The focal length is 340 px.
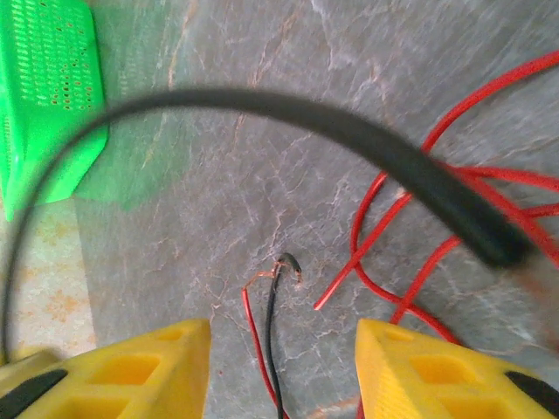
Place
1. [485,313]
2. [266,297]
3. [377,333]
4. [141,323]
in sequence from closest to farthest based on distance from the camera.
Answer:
[377,333] < [485,313] < [266,297] < [141,323]

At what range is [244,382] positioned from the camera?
227 mm

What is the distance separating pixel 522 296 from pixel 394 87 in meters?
0.08

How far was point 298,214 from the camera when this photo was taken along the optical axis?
176mm

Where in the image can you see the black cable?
(349, 131)

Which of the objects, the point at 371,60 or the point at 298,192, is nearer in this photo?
the point at 371,60

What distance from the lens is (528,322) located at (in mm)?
103

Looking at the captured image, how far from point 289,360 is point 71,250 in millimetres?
621

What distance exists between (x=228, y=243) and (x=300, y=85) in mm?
113

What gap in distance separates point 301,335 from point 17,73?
368mm

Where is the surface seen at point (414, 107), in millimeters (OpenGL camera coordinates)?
(48, 36, -125)

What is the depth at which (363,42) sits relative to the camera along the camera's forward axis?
0.457ft

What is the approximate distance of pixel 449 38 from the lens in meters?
0.11

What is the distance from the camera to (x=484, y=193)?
0.11 m

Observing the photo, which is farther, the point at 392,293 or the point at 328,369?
the point at 328,369

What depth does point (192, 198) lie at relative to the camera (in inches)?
10.35

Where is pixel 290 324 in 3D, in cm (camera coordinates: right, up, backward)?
(0.4, -6.5, -18.7)

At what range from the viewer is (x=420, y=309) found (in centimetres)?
12.9
